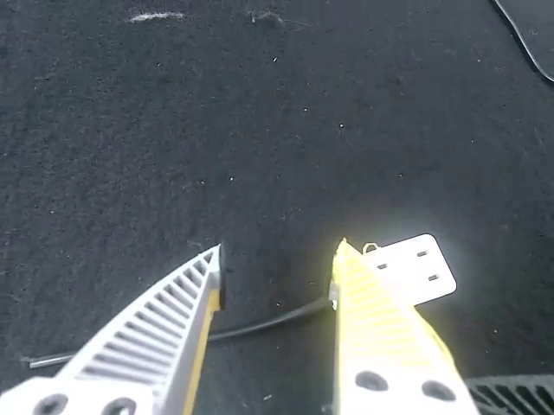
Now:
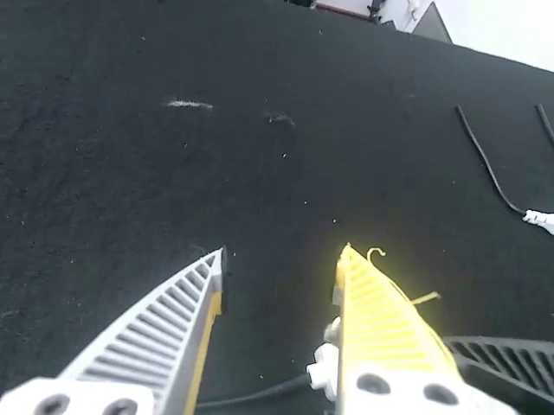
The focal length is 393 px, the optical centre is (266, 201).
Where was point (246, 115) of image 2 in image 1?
[223, 18]
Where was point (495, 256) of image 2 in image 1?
[531, 138]
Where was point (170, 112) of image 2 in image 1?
[136, 29]
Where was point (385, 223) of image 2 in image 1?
[400, 119]
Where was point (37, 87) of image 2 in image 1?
out of view
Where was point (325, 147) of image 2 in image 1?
[322, 42]
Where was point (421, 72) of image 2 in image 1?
out of view
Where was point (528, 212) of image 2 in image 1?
out of view
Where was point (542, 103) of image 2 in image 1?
out of view
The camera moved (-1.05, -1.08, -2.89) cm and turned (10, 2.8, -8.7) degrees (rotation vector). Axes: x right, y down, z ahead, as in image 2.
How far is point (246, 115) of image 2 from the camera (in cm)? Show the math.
Same point in image 1: (223, 18)
Lens distortion: small
Without the rotation = (223, 18) rotated by (-10, -2.8, 8.7) degrees = (228, 90)
Disparity in y = 90 - 115 = -25 px
Pixels from centre = 90 - 201 = -111 px
Depth = (focal length * move down - pixels from centre * move ahead) / disparity = (393 * (-1.08) - (-111) * (-2.89)) / (-25) = (-424.44 - 320.79) / (-25) = -745.23 / (-25) = 29.8 cm
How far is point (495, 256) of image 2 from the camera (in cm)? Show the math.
Same point in image 1: (531, 138)
Lens distortion: small
Without the rotation = (531, 138) rotated by (-10, -2.8, 8.7) degrees = (504, 246)
Disparity in y = 246 - 256 = -10 px
Pixels from centre = 246 - 201 = 45 px
Depth = (focal length * move down - pixels from centre * move ahead) / disparity = (393 * (-1.08) - 45 * (-2.89)) / (-10) = (-424.44 - (-130.05)) / (-10) = -294.39 / (-10) = 29.4 cm
